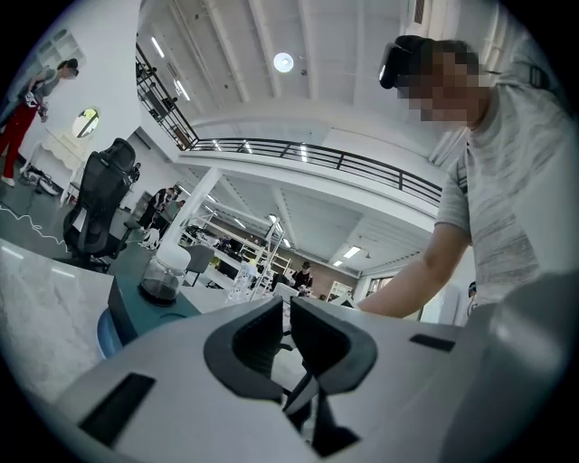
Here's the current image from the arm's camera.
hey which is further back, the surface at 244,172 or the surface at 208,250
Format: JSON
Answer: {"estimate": "surface at 244,172"}
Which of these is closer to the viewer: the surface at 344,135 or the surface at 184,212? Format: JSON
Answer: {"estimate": "surface at 184,212"}
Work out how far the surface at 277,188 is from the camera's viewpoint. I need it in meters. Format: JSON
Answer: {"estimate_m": 3.01}
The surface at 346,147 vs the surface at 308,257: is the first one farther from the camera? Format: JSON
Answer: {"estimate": false}
